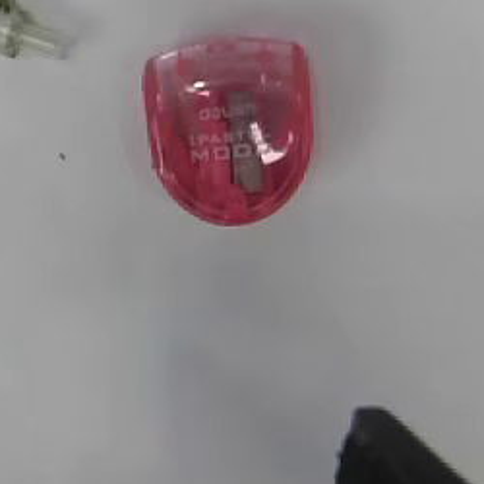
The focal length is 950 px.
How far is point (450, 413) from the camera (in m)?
0.244
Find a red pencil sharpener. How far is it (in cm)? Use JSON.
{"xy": [231, 130], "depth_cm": 20.8}
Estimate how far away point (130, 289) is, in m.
0.241
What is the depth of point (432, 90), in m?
0.219
